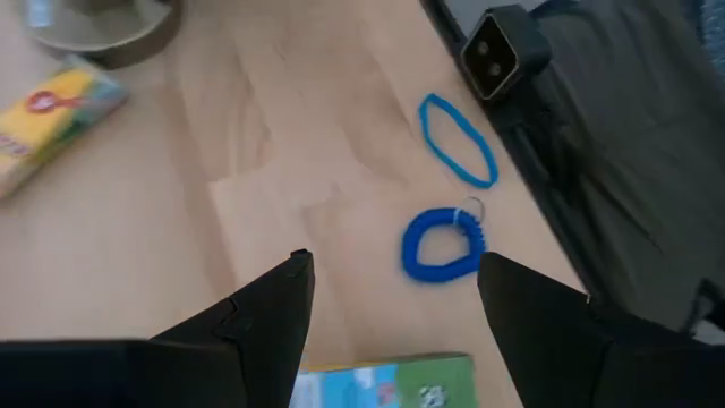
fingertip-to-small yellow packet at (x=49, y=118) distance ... 22.0 centimetres
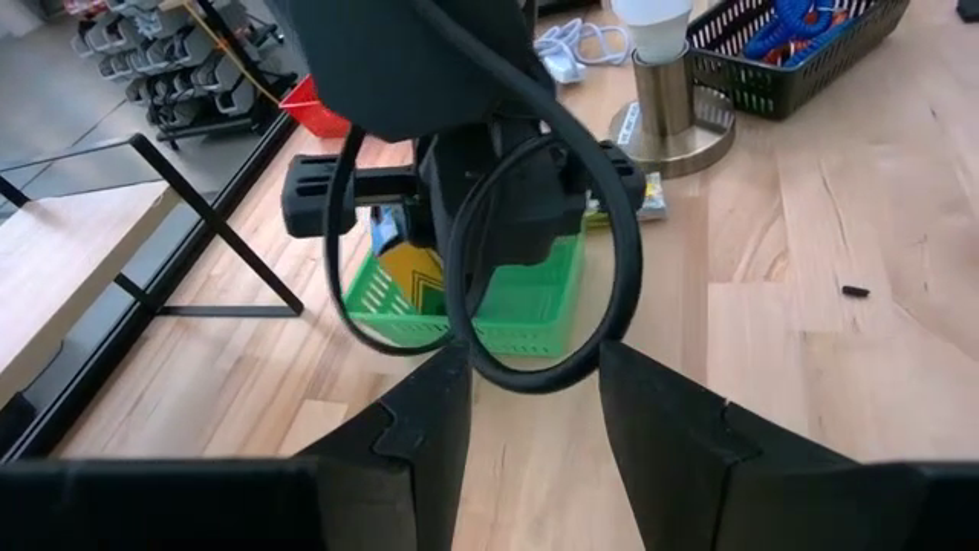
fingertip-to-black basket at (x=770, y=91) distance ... 35.2 centimetres
